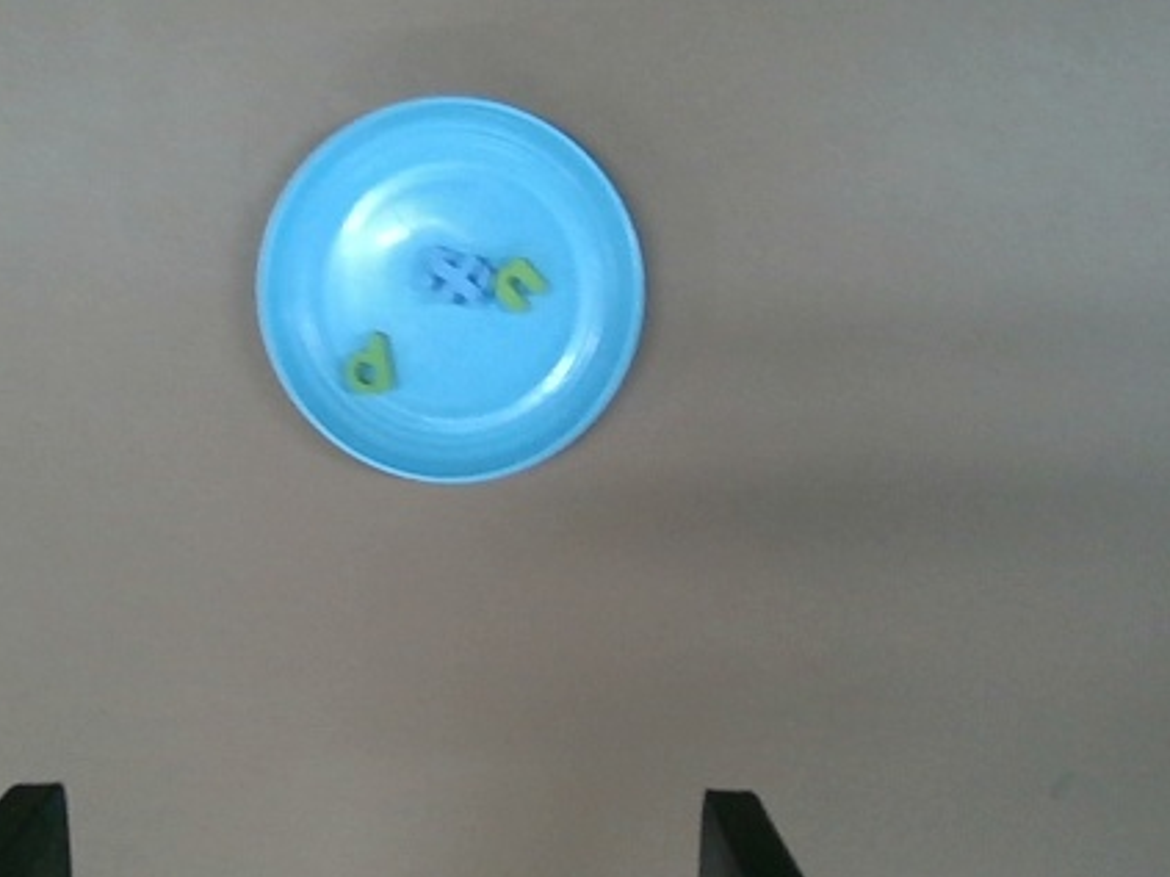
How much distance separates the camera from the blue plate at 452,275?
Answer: 57.3 centimeters
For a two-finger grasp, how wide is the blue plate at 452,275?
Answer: 20.0 centimeters
